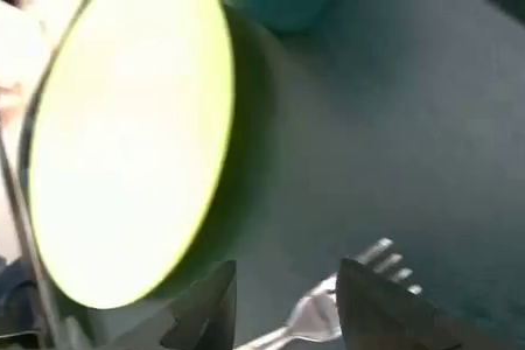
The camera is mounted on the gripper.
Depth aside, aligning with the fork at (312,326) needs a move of two centimetres to the right and six centimetres down.
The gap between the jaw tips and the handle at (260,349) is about ten centimetres.
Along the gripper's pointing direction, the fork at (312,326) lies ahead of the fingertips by five centimetres.
